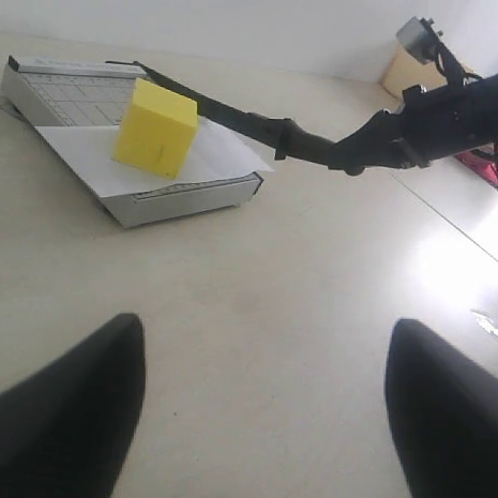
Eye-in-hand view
- Distance (the bright yellow matte cube at x=159, y=127, the paper at x=217, y=155): 11.8 centimetres
- the bright yellow matte cube est. width: 6.1 centimetres
- farther item, the paper vs the bright yellow matte cube: The paper
